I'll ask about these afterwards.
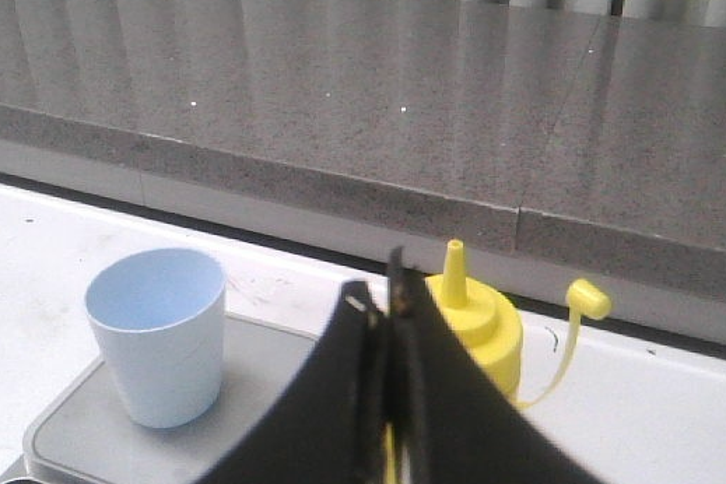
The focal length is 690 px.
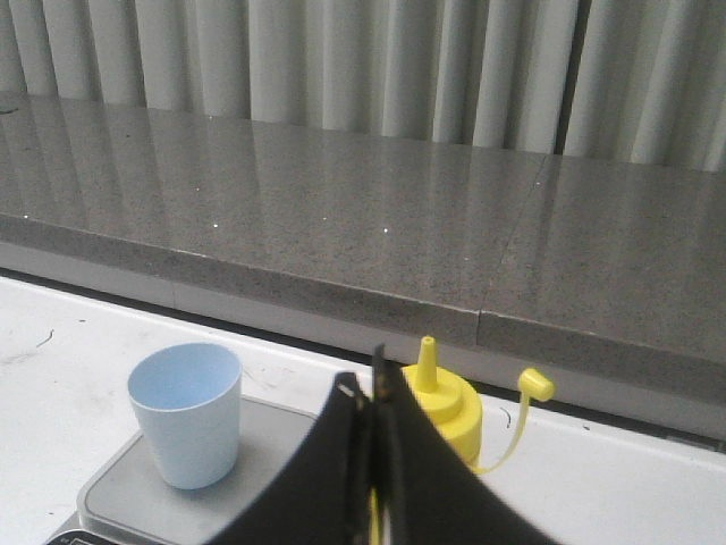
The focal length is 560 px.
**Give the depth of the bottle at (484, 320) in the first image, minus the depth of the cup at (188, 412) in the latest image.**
-6.8 cm

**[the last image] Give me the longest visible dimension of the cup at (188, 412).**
10.2 cm

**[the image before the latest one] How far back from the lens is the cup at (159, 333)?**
35.6 cm

